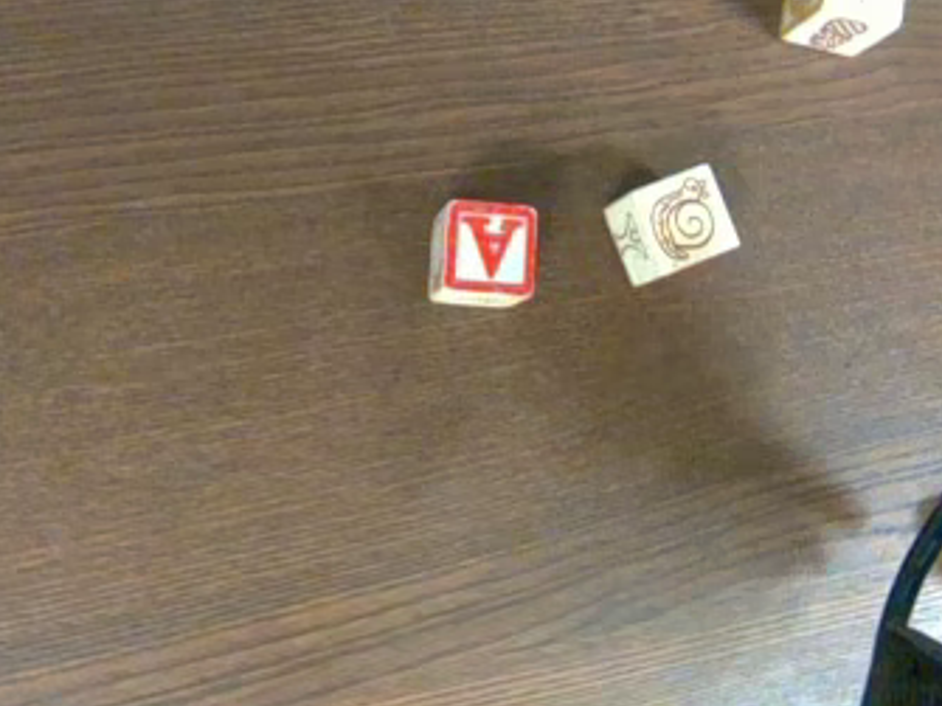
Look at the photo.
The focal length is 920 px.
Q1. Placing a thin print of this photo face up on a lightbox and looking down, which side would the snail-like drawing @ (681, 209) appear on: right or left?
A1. right

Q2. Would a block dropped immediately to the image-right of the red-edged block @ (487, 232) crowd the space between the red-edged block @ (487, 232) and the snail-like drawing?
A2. yes

